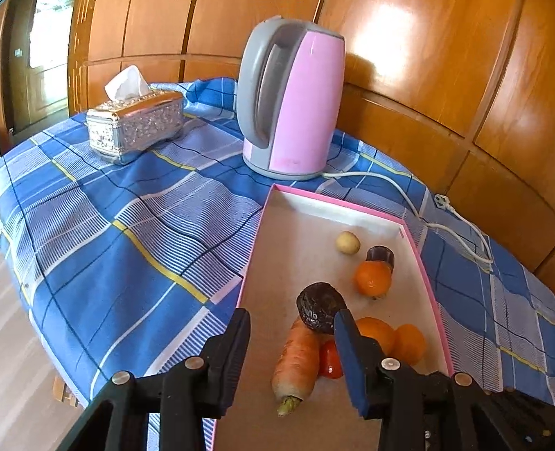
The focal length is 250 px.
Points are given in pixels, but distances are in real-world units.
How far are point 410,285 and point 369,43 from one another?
1.546ft

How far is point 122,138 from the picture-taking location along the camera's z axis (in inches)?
13.35

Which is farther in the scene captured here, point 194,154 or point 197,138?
point 197,138

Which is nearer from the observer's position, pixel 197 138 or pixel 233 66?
pixel 197 138

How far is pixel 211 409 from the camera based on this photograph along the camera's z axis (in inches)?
2.30

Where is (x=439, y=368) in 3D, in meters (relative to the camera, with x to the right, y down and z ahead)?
(0.147, 0.128, 0.165)

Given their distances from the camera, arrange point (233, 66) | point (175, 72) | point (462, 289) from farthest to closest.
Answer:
1. point (175, 72)
2. point (233, 66)
3. point (462, 289)

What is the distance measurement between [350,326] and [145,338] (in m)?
0.157

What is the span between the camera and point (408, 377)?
0.203ft

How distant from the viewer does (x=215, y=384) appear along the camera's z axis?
6.5cm

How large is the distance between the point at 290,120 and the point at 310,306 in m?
0.259

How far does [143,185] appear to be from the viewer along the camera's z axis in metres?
0.315

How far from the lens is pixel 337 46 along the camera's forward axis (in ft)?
0.913

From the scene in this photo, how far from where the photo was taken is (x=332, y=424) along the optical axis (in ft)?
0.447

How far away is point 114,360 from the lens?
14.4 centimetres

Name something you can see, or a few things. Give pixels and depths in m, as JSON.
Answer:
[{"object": "silver tissue box", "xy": [136, 125], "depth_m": 0.352}, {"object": "blue checked cloth", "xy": [121, 250], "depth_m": 0.219}, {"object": "pink electric kettle", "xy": [293, 99], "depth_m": 0.310}]

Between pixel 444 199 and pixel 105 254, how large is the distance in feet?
1.988

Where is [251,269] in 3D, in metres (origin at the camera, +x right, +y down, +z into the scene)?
(-0.023, 0.039, 0.222)
